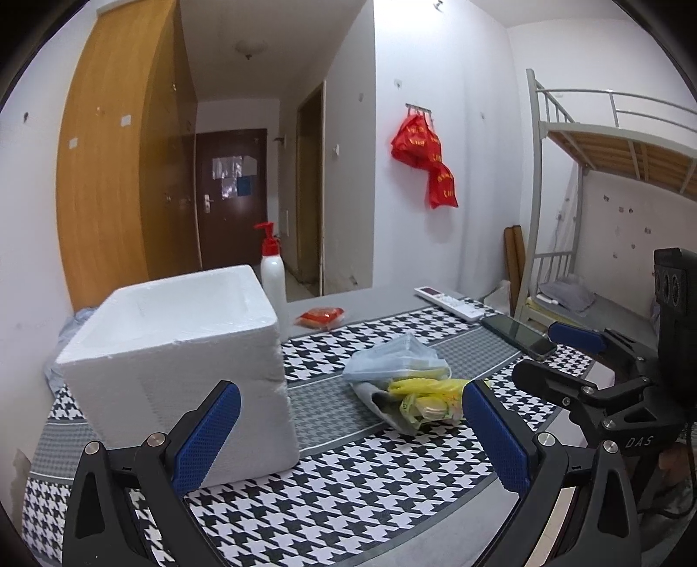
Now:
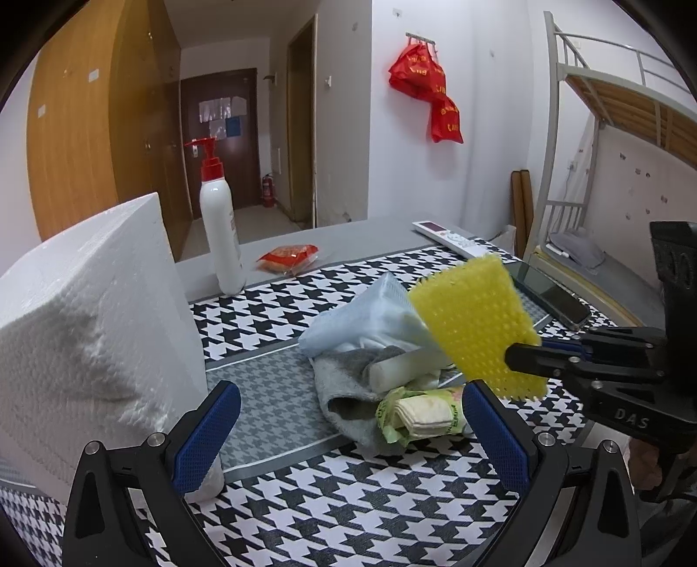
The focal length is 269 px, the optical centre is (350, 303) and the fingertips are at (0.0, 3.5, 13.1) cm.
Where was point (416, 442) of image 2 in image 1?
[424, 425]
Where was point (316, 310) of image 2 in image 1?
[348, 354]
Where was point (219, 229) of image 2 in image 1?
[277, 294]
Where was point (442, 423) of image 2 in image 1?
[441, 411]
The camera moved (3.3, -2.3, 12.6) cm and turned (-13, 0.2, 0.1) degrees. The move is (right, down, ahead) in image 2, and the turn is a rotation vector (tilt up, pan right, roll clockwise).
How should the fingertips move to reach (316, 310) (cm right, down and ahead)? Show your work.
Match in image 1: (348, 354)
Lens distortion: small
Without the rotation = (348, 354) rotated by (13, -0.2, -0.1) degrees = (347, 292)
Disparity in x = 347 - 316 = 31 px
Pixels from centre = 347 - 350 = -3 px
Depth = (focal length × move right - pixels from centre × move ahead) / disparity = (269 × 3.3 - (-3) × 12.6) / 31 = (887.7 - (-37.8)) / 31 = 925.5 / 31 = 29.9 cm
Right of the camera = (x - centre x) × depth / focal length = (316 - 350) × 29.9 / 269 = -3.8 cm
Down from the camera = (y - centre y) × depth / focal length = (310 - 303) × 29.9 / 269 = 0.8 cm
From the fingertips = (right, down, depth) - fingertips = (-3.8, 0.8, 29.9) - (0.0, 3.5, 13.1) = (-3.8, -2.7, 16.8) cm
Between the fingers? no
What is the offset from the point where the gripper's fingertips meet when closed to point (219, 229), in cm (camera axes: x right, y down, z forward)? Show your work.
Match in image 1: (277, 294)
Lens distortion: too large to triangulate
Depth ≈ 27.3 cm
Right of the camera ≈ -15.0 cm
Down from the camera ≈ -8.4 cm
From the fingertips = (right, down, depth) - fingertips = (-15.0, -8.4, 27.3) - (0.0, 3.5, 13.1) = (-15.0, -11.9, 14.2) cm
Between the fingers? no
